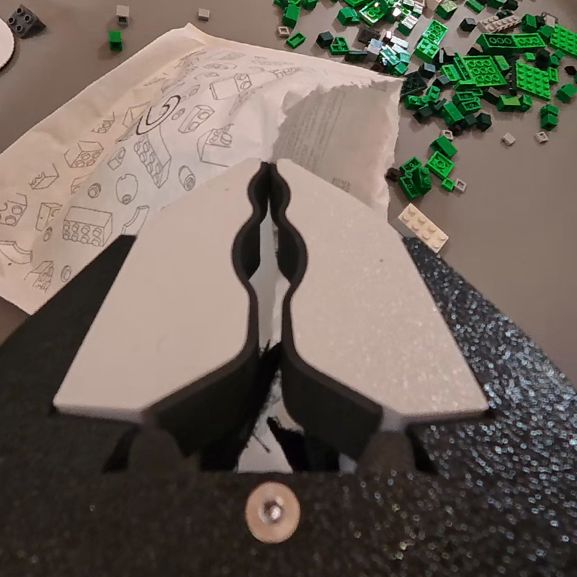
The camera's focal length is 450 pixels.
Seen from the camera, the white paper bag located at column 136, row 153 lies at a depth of 0.197 m.
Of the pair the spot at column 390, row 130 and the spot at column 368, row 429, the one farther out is the spot at column 390, row 130.
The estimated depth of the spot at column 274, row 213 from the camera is 0.121 m.
